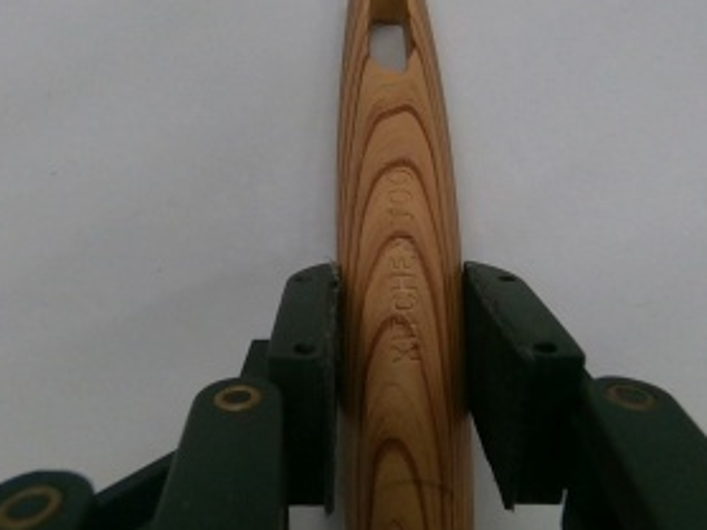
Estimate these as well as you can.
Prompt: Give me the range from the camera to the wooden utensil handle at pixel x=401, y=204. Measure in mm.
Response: Roughly 92 mm.

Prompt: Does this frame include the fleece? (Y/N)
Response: N.

